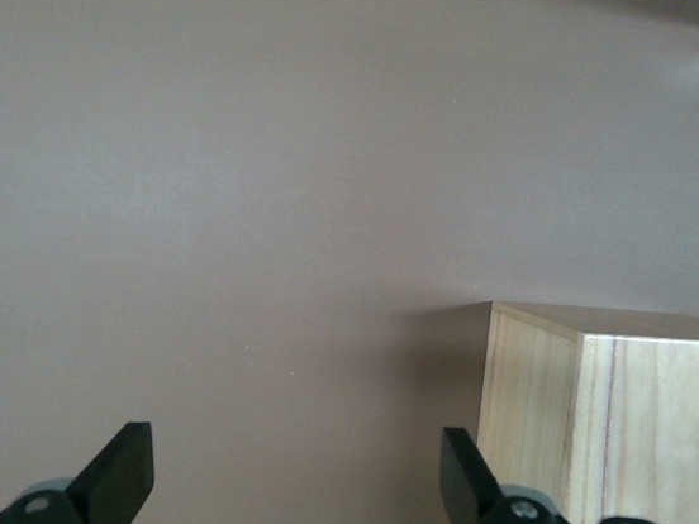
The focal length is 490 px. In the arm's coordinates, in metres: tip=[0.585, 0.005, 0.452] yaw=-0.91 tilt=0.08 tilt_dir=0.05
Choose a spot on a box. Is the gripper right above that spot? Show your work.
Box: at (627, 430)
Going straight down, the gripper lands at: (305, 310)
Error right in the picture ≈ 0.283 m
Error up in the picture ≈ -0.091 m
Picture right, in the arm's axes = (cos(yaw), sin(yaw)) = (cos(-0.91), sin(-0.91)) = (0.614, -0.790)
Picture up, in the arm's axes = (-sin(yaw), cos(yaw)) = (0.790, 0.614)
Move = error right × picture right + error up × picture up = 0.283 × (0.614, -0.790) + (-0.091) × (0.790, 0.614) = (0.102, -0.279) m
Goal = tip + move = (0.585, 0.005) + (0.102, -0.279) = (0.687, -0.274) m
Distance to move = √(0.102² + (-0.279)²) = 0.297 m
Lined up (within 0.02 m)? 0.297 ≥ 0.02, so no
